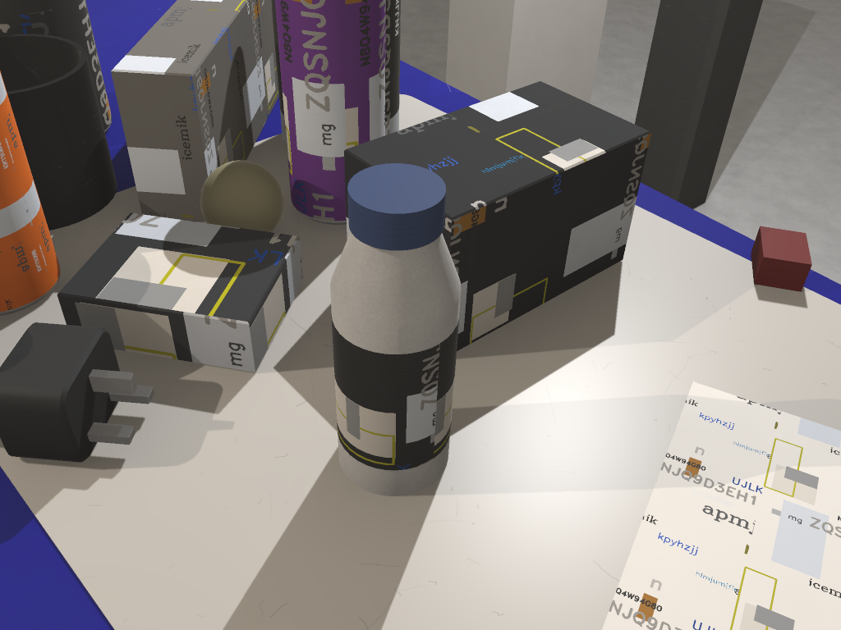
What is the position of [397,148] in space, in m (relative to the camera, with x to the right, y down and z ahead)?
(-0.010, -0.074, 0.367)

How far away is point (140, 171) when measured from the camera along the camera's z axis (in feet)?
1.422

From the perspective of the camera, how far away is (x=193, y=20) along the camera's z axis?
453 mm

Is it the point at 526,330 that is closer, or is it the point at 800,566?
the point at 800,566

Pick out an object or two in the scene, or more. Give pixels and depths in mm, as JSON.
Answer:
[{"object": "bottle", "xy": [395, 331], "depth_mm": 259}, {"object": "block", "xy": [780, 258], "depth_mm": 410}]

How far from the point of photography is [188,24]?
0.448 m

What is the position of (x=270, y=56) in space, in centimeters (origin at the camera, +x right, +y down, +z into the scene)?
(-9.9, -17.1, 54.5)

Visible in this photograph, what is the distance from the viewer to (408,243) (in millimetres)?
246

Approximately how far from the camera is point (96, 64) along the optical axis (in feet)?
1.653

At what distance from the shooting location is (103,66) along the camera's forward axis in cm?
61.2

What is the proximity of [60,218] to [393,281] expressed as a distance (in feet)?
0.872

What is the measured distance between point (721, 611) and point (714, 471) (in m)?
0.063

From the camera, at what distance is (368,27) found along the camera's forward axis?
1.273 feet

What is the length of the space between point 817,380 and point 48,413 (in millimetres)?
318

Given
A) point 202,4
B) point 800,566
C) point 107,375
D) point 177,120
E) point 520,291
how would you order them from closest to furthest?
point 800,566 → point 107,375 → point 520,291 → point 177,120 → point 202,4

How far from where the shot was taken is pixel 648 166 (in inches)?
83.13

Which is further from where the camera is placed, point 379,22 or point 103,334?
point 379,22

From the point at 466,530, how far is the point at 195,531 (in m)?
0.097
